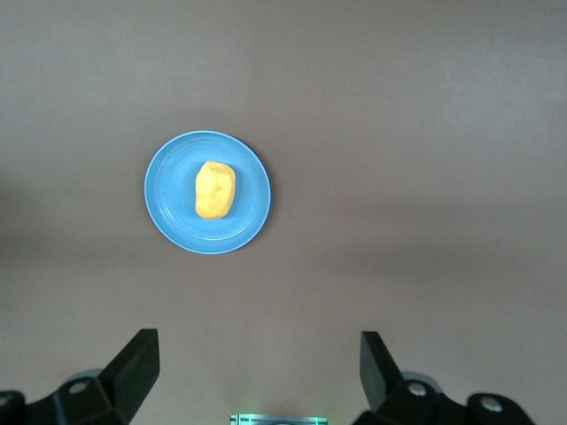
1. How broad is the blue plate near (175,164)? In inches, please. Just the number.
7.8
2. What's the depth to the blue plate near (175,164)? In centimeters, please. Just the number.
54.6
